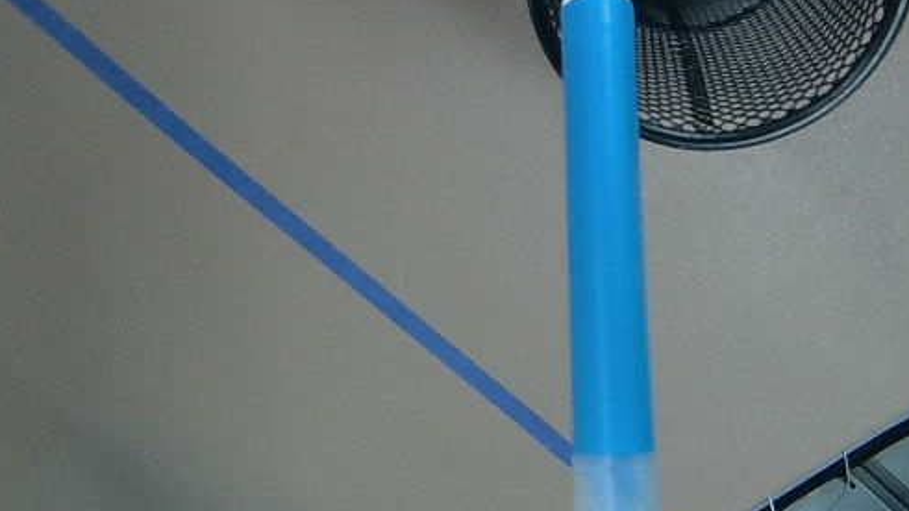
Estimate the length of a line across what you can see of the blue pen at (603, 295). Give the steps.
True size ≈ 1.4 cm
Edge pixels: (570, 297), (644, 293)
Size in the image = √((644 - 570)² + (297 - 293)²) = 74 px
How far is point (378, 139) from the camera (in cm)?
33.1
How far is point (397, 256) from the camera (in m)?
0.353
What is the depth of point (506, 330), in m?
0.363
